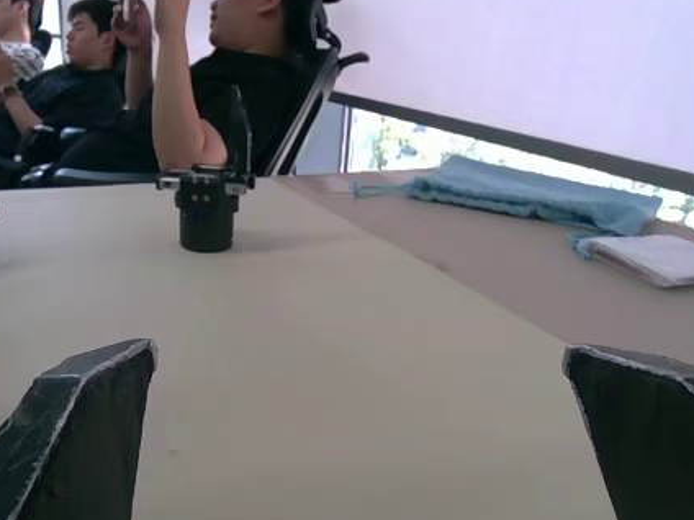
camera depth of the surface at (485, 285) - 52.9 cm
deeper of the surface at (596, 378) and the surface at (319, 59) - the surface at (319, 59)
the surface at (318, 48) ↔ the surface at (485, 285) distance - 91.6 cm
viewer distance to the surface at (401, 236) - 63.7 cm
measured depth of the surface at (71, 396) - 7.1 cm
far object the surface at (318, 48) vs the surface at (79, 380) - the surface at (318, 48)
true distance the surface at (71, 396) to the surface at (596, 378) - 7.3 cm
